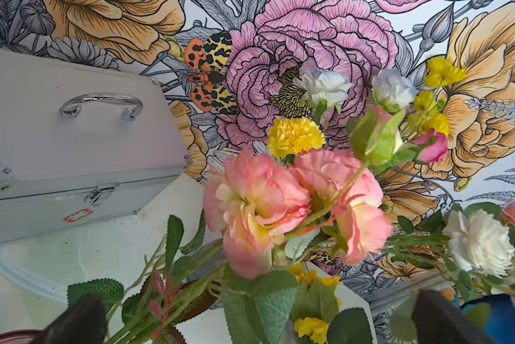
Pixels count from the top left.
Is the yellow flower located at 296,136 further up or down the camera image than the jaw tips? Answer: The yellow flower located at 296,136 is further up in the camera image.
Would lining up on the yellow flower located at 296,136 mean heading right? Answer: Yes.
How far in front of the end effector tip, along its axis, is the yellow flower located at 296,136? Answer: Around 0.282m to go.
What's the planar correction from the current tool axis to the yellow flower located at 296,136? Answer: Go 0.040m to the right and 0.094m down.
